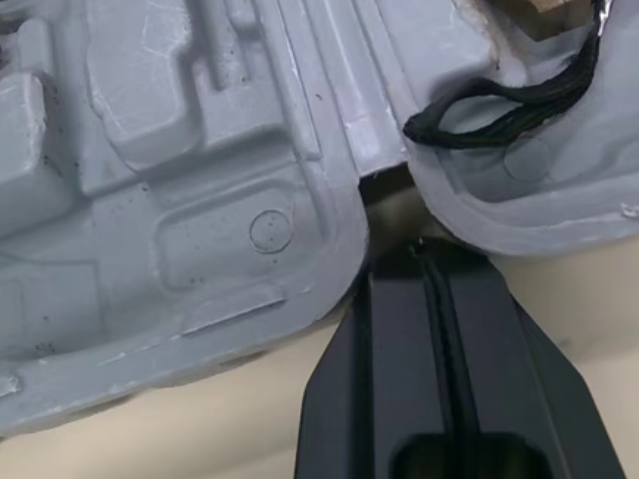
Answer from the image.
depth of the spot at [367, 139] (millimetres): 90
the spot at [471, 64] vs the spot at [315, 385] farther: spot at [471, 64]
the spot at [629, 70] camera distance (millimetres): 100
farthest of the spot at [293, 211] and the spot at [198, 314]: spot at [293, 211]
range the spot at [198, 314] to the spot at [315, 385] (millimetres): 23
